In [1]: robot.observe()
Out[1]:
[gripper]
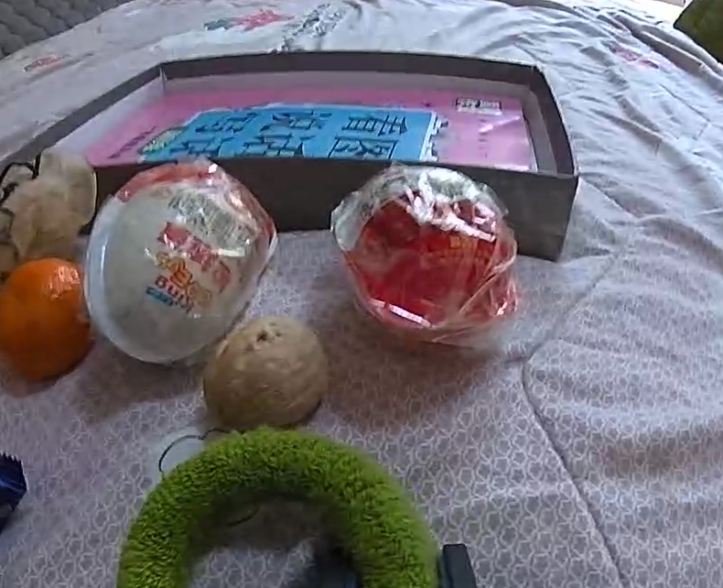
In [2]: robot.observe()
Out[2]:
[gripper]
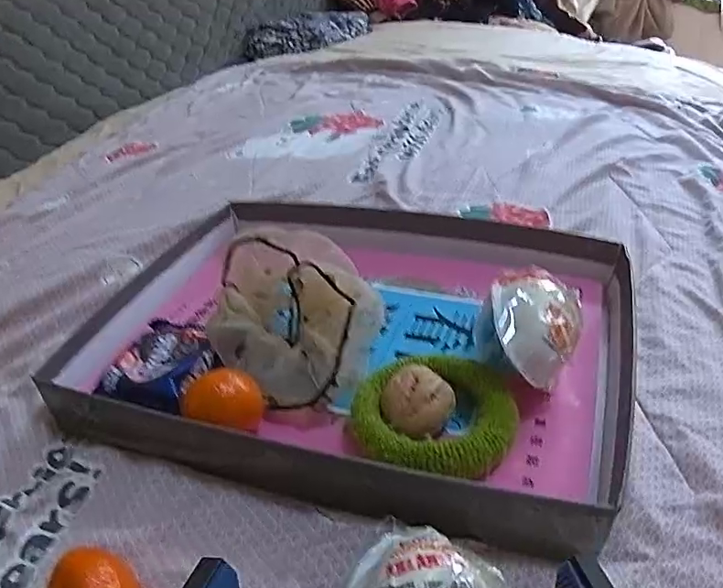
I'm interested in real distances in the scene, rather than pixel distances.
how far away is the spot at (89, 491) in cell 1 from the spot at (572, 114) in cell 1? From the spot at (572, 114) in cell 1 to the spot at (89, 491) in cell 1 it is 38.7cm.
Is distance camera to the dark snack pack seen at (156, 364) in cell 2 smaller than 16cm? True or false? false
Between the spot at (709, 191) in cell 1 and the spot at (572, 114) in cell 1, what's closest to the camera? From the camera's viewpoint, the closer of the spot at (709, 191) in cell 1 and the spot at (572, 114) in cell 1 is the spot at (709, 191) in cell 1.
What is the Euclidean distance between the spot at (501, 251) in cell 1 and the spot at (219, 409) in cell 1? Measured in 3D, the distance from the spot at (501, 251) in cell 1 to the spot at (219, 409) in cell 1 is 8.5cm.
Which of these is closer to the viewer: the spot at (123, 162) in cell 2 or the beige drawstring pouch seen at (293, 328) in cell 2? For the spot at (123, 162) in cell 2 versus the beige drawstring pouch seen at (293, 328) in cell 2, closer to the camera is the beige drawstring pouch seen at (293, 328) in cell 2.
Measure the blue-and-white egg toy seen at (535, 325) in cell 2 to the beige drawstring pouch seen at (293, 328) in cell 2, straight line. From the blue-and-white egg toy seen at (535, 325) in cell 2 to the beige drawstring pouch seen at (293, 328) in cell 2 it is 12.0cm.
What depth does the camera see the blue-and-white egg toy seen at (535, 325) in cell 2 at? The range from the camera to the blue-and-white egg toy seen at (535, 325) in cell 2 is 24.3cm.
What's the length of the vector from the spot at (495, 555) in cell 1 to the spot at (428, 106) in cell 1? The distance from the spot at (495, 555) in cell 1 to the spot at (428, 106) in cell 1 is 31.8cm.
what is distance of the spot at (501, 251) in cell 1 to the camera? From where the picture was taken, the spot at (501, 251) in cell 1 is about 14.8cm away.
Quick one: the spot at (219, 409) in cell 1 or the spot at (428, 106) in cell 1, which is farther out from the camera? Ranking the spot at (428, 106) in cell 1 and the spot at (219, 409) in cell 1 by depth, the farther comes out as the spot at (428, 106) in cell 1.
